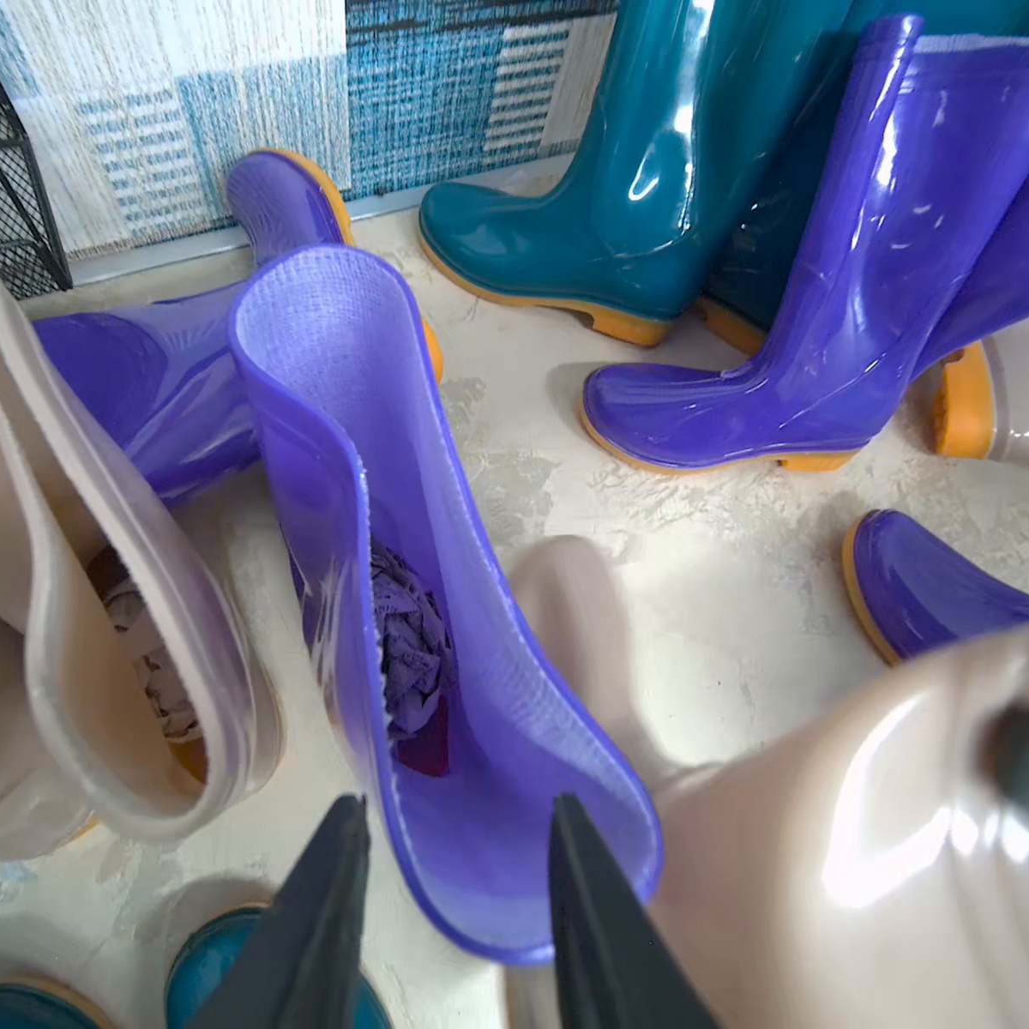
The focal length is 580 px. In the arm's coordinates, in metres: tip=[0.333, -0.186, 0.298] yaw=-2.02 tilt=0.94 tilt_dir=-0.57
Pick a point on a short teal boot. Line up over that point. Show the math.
Short teal boot: at (607, 248)
Spot straight below the gripper: (393, 809)
Gap right in the picture ~ 0.145 m
Gap up in the picture ~ 0.365 m
Picture right, in the arm's axes = (cos(yaw), sin(yaw)) = (cos(-2.02), sin(-2.02)) = (-0.434, -0.901)
Picture up, in the arm's axes = (-sin(yaw), cos(yaw)) = (0.901, -0.434)
Move = gap right * picture right + gap up * picture up = 0.145 * (-0.434, -0.901) + 0.365 * (0.901, -0.434) = (0.266, -0.289) m
Target = tip + move = (0.333, -0.186) + (0.266, -0.289) = (0.599, -0.475) m
Length of the move = sqrt(0.266**2 + (-0.289)**2) = 0.393 m
Lined up before the move (within 0.02 m)? 0.393 >= 0.02, so no
